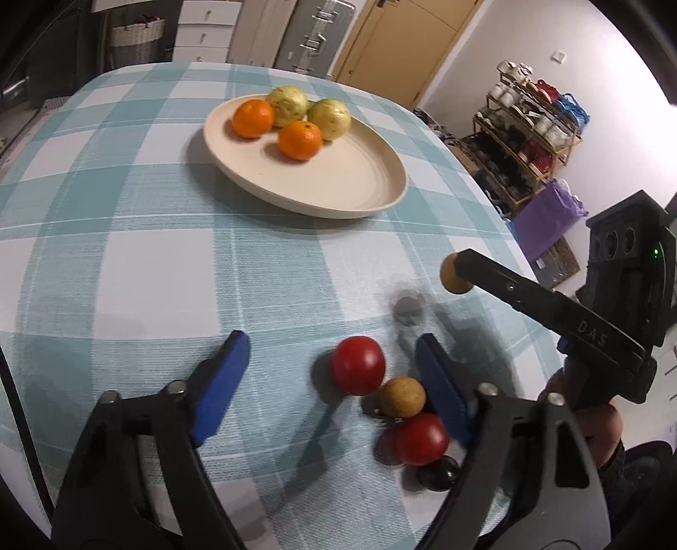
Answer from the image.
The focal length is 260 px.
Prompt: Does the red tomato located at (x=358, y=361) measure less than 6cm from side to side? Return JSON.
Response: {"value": true}

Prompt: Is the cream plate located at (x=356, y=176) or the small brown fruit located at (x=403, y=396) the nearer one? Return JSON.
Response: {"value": "small brown fruit"}

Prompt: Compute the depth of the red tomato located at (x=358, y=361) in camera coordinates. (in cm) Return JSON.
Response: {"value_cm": 13.2}

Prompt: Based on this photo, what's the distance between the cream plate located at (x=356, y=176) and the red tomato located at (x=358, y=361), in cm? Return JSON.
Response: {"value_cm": 21.2}

